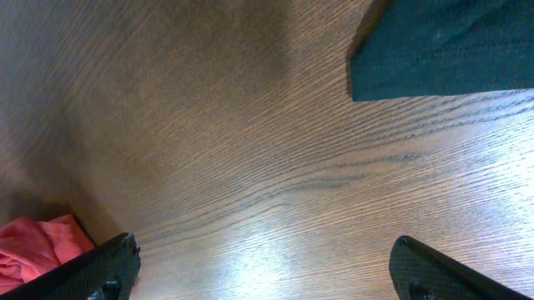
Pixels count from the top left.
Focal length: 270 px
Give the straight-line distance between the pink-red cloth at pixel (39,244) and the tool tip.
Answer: 33.6 cm
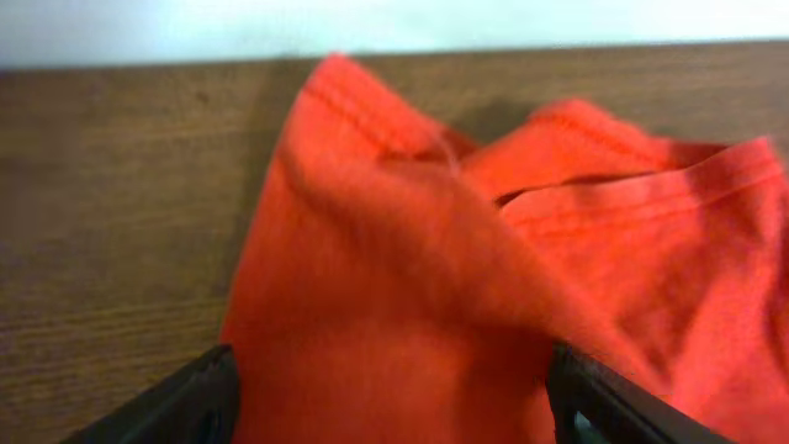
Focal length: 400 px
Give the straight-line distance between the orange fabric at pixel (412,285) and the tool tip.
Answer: 2.7 cm
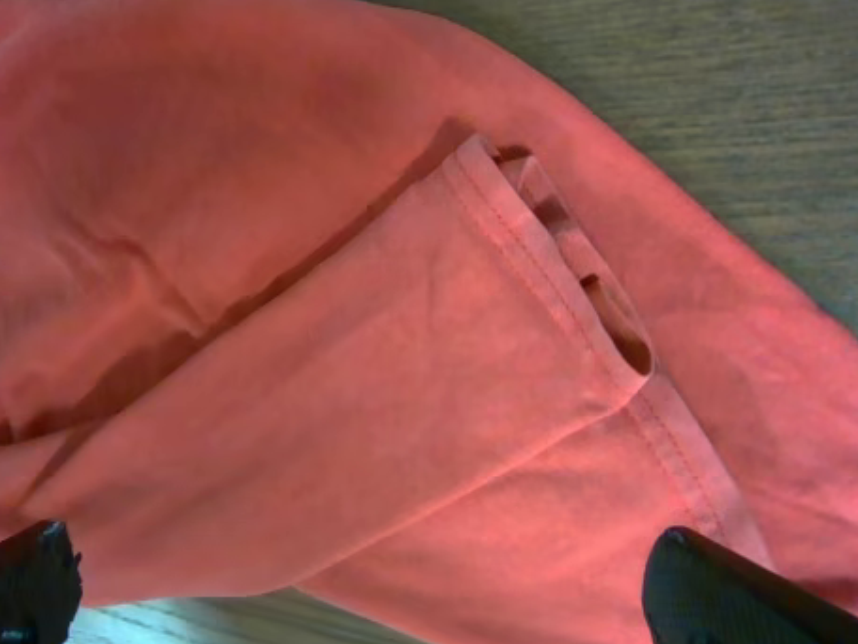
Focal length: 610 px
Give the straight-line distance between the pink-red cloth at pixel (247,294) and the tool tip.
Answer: 15.4 cm
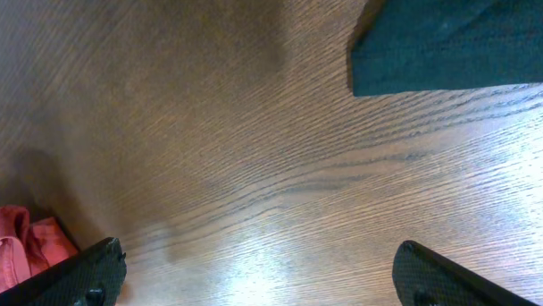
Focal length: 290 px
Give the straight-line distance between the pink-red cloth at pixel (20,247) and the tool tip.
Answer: 32.8 cm
